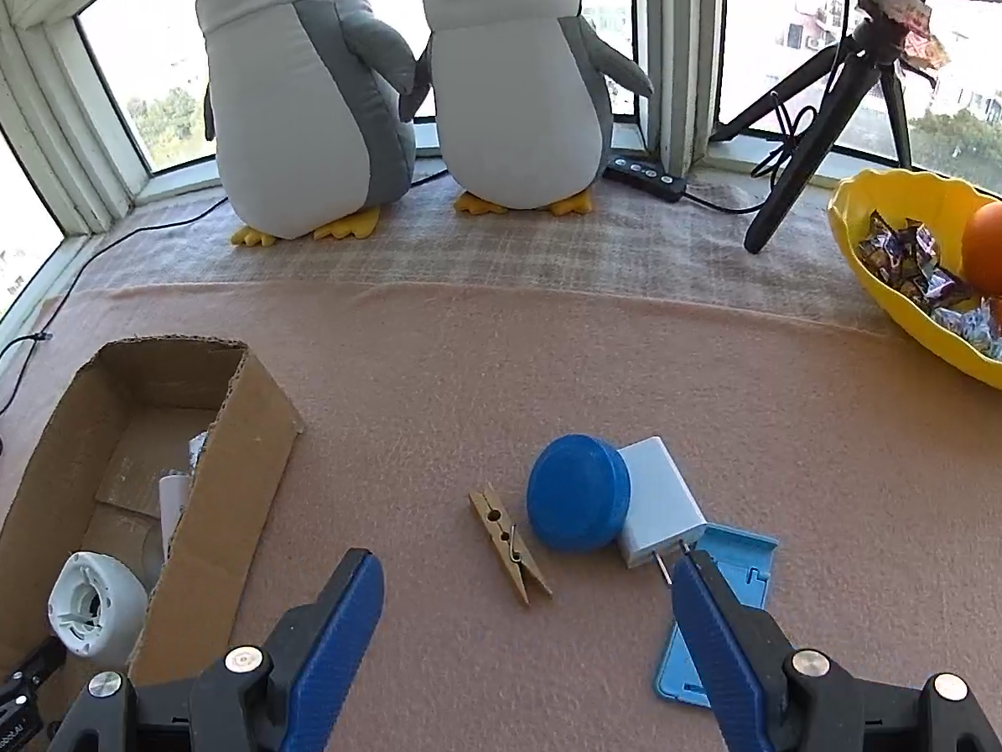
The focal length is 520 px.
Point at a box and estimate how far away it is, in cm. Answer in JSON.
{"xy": [222, 503], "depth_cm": 20.4}
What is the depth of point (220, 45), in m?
0.254
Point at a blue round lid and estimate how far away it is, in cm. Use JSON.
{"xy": [578, 494], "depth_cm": 20.6}
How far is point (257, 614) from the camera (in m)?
0.217
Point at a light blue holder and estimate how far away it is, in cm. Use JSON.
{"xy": [749, 568], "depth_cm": 20.5}
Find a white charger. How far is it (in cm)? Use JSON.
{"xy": [658, 503], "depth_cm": 20.7}
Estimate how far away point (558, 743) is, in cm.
17.8
